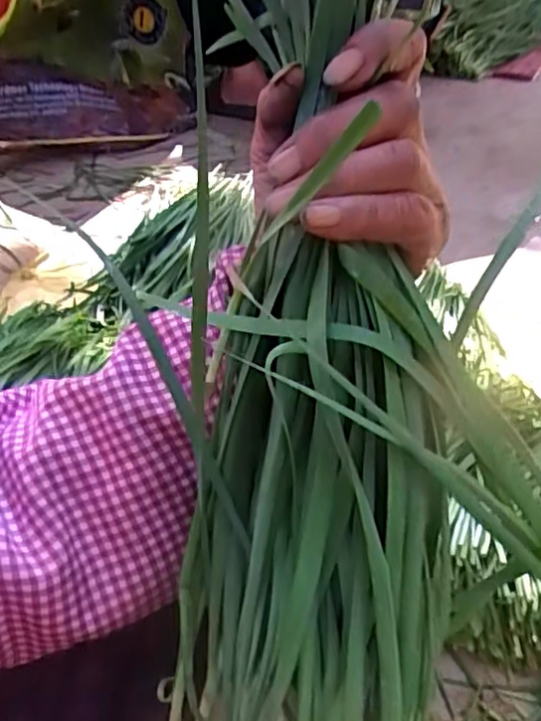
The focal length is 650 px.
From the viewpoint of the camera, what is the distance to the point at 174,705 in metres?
0.276

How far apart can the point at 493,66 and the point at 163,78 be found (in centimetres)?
97.1

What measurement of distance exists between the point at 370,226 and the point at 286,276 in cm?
3.5

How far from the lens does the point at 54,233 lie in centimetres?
124.4

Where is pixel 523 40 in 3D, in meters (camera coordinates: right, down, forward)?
(0.743, -0.945, 2.001)

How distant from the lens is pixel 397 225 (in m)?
0.238

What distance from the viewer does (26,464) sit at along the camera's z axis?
27.8 centimetres

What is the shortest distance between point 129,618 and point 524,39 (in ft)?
7.164

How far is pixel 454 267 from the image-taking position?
3.895 ft

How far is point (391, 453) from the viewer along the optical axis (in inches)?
8.57

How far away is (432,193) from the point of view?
9.98 inches

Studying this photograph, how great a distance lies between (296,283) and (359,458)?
0.227 ft

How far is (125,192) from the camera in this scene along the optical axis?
1385 millimetres

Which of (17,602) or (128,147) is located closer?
(17,602)

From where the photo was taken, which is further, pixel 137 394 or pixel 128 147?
pixel 128 147

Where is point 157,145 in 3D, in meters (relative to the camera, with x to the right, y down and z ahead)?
(-0.270, -0.506, 1.529)

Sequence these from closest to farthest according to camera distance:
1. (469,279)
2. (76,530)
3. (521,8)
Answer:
(76,530)
(469,279)
(521,8)

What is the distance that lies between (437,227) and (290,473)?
11.0 cm

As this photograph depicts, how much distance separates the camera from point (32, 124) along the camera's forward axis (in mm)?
1441

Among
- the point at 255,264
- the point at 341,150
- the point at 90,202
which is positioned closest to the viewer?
the point at 341,150

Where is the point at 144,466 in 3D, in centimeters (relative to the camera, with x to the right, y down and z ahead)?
(-5.7, 4.8, 28.5)

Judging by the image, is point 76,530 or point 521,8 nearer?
point 76,530
